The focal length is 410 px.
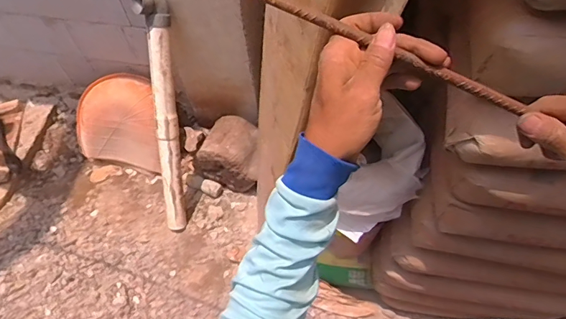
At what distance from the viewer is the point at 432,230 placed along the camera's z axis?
935mm

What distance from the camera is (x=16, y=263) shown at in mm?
1548

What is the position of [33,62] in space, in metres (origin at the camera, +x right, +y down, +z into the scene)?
(-1.168, -0.456, 1.935)

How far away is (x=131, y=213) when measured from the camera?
5.819ft

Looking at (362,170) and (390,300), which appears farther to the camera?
(390,300)

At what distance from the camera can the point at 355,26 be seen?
0.336 metres

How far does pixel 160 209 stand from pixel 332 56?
156.9 centimetres

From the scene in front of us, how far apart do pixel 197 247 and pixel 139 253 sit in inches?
9.23

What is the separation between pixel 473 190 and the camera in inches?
29.73

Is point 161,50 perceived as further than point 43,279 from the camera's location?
No

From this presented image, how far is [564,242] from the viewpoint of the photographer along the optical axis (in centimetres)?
85.3

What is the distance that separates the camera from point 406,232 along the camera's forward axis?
1.053 metres

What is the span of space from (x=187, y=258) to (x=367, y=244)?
0.722 m

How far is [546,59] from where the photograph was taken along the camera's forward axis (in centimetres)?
50.2

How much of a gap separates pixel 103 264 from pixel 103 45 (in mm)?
849

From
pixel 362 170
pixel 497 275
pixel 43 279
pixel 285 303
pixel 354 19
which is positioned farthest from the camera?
pixel 43 279

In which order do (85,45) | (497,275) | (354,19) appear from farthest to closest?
(85,45) > (497,275) > (354,19)

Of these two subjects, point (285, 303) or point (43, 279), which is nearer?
point (285, 303)

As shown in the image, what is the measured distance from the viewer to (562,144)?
324 mm

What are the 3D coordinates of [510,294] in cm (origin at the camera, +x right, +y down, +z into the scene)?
(62.8, 37.4, 114.2)

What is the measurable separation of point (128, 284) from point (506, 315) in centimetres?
126.3

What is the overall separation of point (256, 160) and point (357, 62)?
130.8cm

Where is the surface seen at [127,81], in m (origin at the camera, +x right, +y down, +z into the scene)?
(-0.630, -0.316, 1.676)
